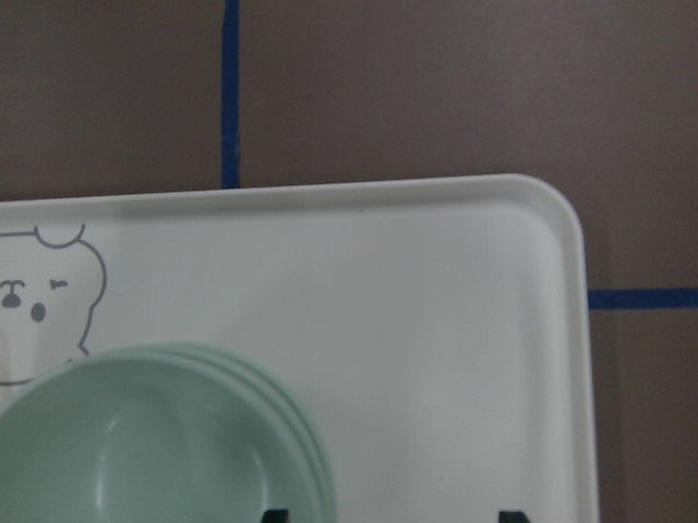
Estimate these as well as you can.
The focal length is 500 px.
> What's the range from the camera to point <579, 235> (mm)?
~245 mm.
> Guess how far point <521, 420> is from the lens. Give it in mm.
~244 mm.
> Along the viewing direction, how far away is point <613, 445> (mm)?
~239 mm.
